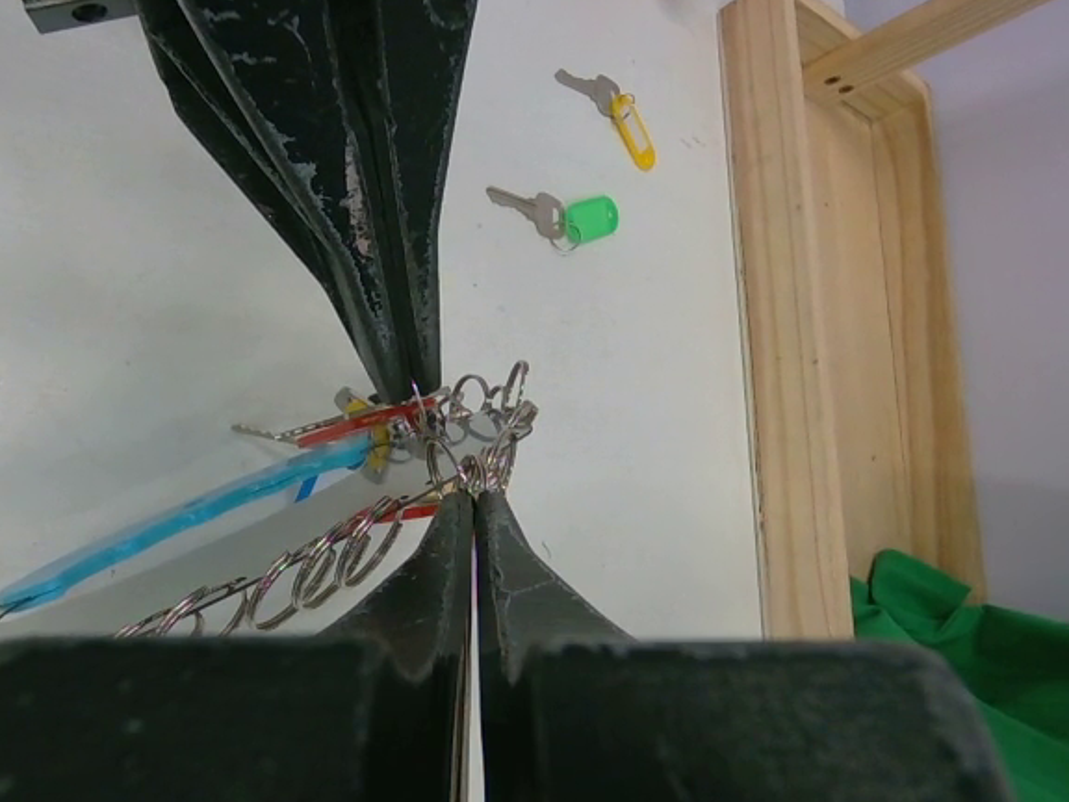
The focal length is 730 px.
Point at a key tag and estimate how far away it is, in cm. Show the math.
Pixel: (628, 123)
Opposite edges: (618, 95), (648, 169)
Size in pixels = sqrt((648 - 618)^2 + (169 - 95)^2) = 80 px
Actual size ≈ 4.8 cm
Distance from the camera = focal length * actual size / size in pixels = 730 * 4.8 / 80 = 43.8 cm
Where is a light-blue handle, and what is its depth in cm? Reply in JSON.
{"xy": [47, 583], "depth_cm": 23.6}
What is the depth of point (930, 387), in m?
0.602
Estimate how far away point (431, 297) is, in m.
0.136
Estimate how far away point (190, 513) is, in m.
0.264
